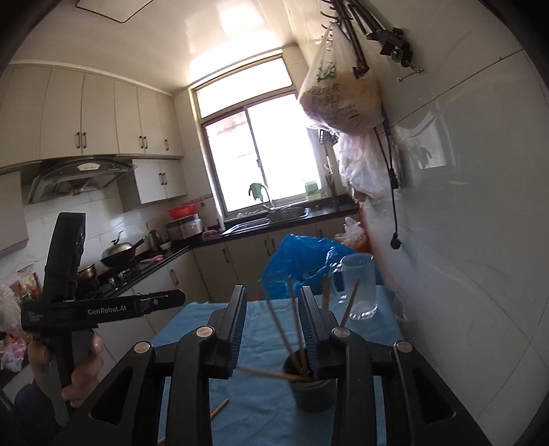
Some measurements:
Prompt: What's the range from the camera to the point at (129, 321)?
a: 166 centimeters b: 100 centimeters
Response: b

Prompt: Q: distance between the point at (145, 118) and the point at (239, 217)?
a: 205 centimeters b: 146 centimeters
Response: b

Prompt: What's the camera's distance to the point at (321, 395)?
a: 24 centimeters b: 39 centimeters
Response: a

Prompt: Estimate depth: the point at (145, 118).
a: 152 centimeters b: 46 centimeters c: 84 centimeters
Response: a

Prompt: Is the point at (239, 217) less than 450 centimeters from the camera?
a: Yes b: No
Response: a

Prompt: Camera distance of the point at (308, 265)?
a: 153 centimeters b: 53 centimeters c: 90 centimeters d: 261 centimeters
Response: c

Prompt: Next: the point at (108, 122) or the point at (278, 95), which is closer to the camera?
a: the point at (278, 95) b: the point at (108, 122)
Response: b

